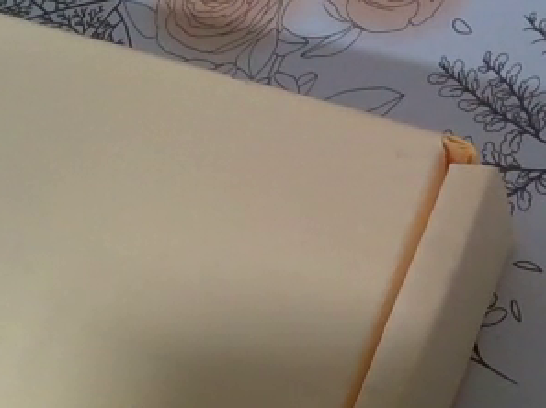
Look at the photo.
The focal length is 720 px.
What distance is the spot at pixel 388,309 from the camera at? ~0.093 m.
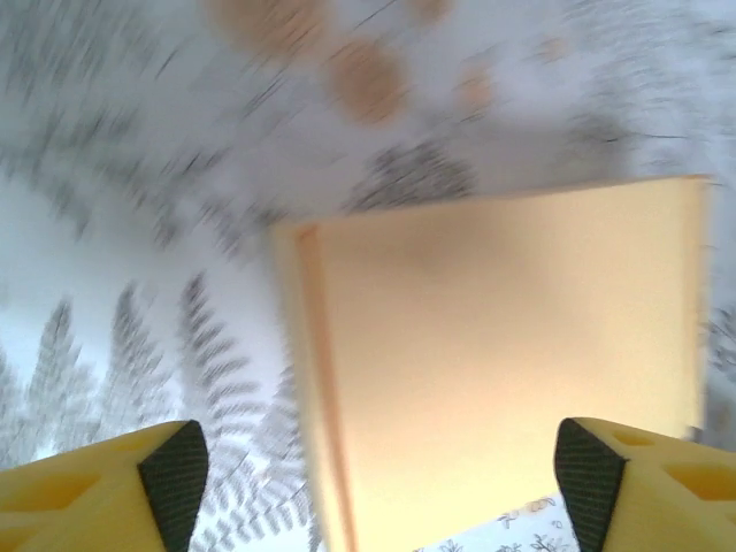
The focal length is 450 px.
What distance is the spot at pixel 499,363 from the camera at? ~0.143 m.
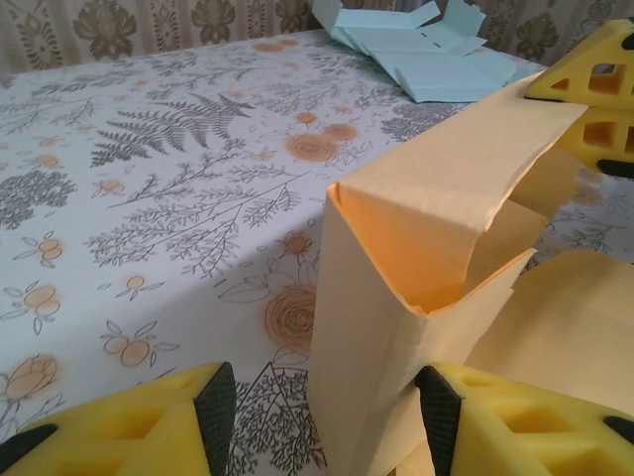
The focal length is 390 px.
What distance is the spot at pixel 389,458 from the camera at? ~0.128 m.
